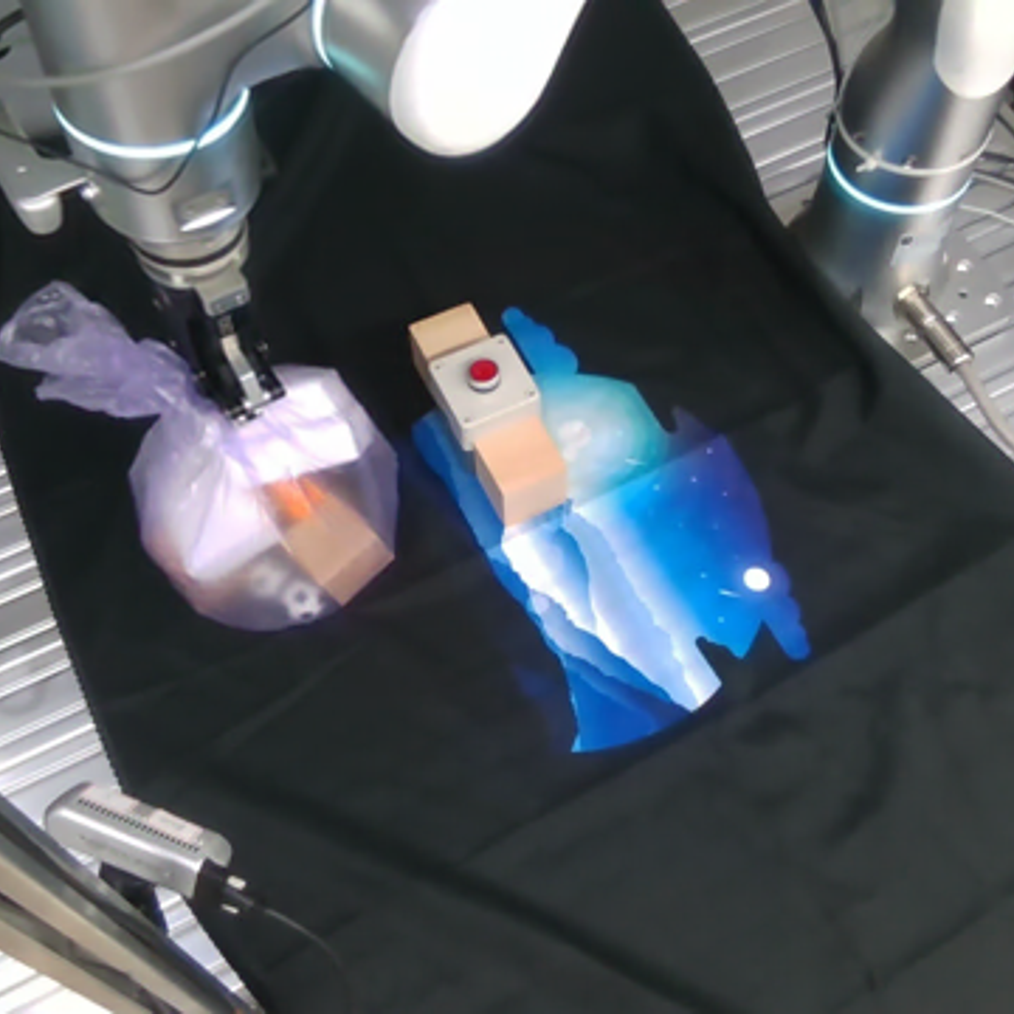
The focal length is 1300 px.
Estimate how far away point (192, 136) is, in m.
0.665
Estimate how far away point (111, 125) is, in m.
0.646
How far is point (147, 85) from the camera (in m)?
0.626
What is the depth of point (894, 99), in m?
0.994
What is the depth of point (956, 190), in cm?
107.9
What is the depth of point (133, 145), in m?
0.658
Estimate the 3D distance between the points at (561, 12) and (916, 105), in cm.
45.2
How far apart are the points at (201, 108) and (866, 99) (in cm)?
56.6
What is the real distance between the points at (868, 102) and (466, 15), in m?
0.514
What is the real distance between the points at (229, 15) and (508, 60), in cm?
13.4
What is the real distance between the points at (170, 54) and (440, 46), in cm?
13.2
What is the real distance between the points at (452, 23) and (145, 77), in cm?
15.2
